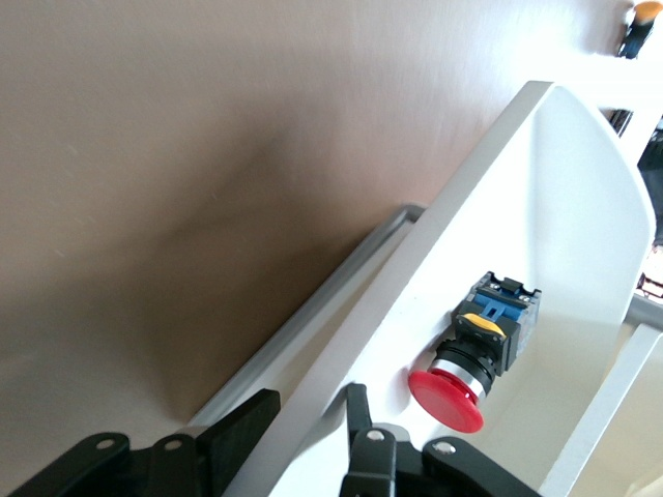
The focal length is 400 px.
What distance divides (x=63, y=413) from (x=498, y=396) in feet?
1.014

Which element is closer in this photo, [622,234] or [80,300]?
[80,300]

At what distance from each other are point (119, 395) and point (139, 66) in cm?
19.9

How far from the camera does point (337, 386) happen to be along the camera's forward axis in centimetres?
13.4

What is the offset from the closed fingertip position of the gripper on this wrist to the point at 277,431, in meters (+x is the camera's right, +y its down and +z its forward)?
(-0.008, -0.007, -0.040)

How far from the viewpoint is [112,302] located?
0.747 ft

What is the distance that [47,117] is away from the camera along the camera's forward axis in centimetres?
17.1

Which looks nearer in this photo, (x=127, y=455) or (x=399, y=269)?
(x=127, y=455)

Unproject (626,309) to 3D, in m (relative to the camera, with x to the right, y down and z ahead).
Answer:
(0.201, 0.039, 0.274)

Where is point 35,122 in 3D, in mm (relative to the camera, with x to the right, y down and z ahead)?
(-127, -55, 169)

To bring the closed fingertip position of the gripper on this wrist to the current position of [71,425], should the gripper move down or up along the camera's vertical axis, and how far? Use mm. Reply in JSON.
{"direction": "down", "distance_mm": 43}

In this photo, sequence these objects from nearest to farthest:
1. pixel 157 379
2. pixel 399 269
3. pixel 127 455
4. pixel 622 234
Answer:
pixel 127 455, pixel 399 269, pixel 622 234, pixel 157 379

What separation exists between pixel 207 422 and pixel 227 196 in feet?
0.594

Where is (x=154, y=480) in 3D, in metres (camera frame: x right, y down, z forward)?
(-0.041, 0.052, 0.091)

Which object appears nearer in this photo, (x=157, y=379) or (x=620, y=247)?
(x=620, y=247)

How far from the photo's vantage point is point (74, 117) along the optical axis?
0.177 m

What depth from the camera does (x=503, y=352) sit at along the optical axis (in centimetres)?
19.7

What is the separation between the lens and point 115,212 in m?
0.207

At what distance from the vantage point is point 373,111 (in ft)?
1.009

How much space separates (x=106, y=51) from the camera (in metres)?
0.175

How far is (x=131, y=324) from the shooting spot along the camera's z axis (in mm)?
242

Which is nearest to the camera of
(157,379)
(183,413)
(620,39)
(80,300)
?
(80,300)

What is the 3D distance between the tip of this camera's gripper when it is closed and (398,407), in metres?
0.068

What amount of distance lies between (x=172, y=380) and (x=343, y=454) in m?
0.170

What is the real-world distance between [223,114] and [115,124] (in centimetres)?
5.7

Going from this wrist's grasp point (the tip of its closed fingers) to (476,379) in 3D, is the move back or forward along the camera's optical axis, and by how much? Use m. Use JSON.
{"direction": "forward", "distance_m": 0.026}

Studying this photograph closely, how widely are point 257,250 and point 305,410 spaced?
174 millimetres
